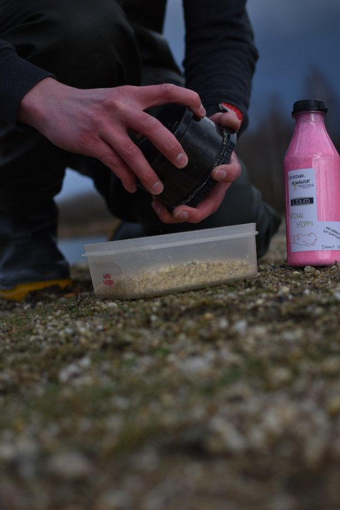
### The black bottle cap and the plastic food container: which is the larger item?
The plastic food container.

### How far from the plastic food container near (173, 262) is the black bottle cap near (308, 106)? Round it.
9 inches.

